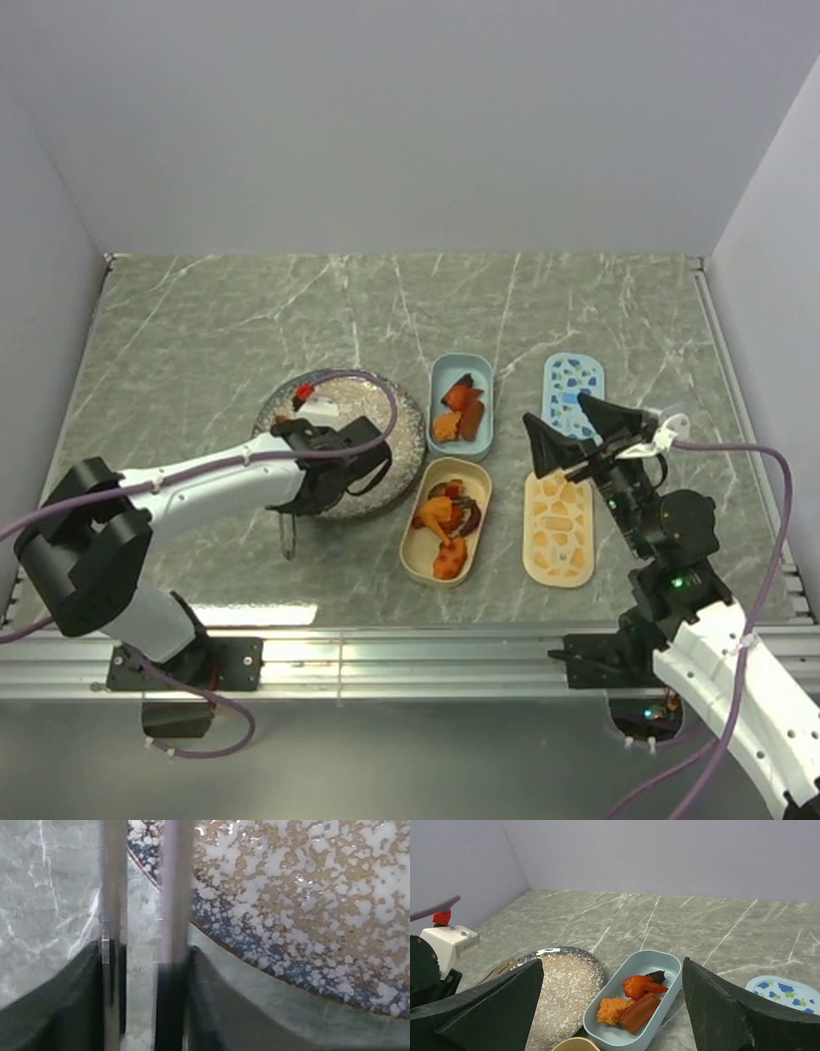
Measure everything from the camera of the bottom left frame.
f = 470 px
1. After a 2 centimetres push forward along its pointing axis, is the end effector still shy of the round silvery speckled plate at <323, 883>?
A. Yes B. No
A
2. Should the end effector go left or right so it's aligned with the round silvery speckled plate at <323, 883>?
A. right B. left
A
